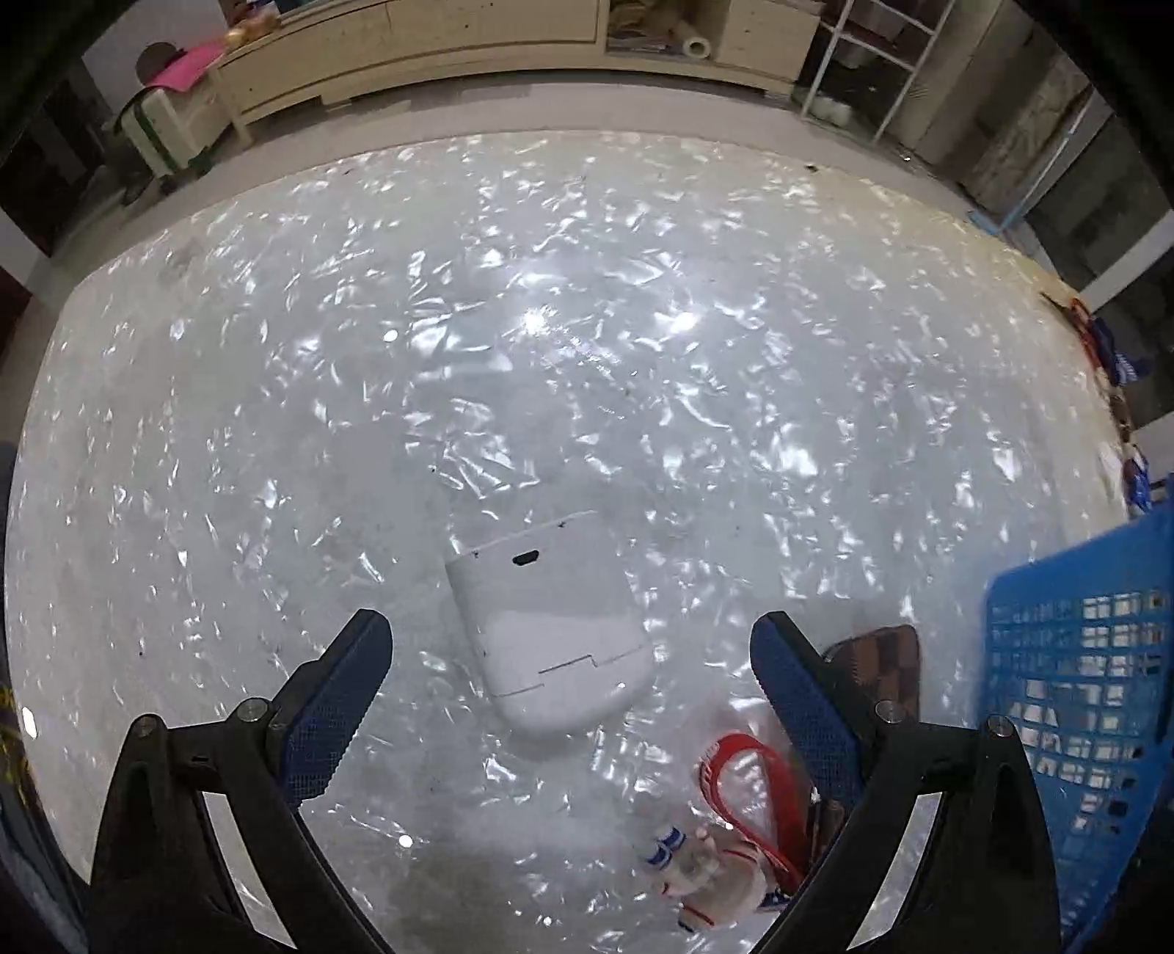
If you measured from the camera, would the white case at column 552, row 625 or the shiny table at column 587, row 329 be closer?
The closer one is the white case.
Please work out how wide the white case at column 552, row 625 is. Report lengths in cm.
roughly 4.9 centimetres
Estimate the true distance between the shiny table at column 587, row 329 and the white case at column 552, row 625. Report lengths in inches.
Straight line: 4.6 inches.
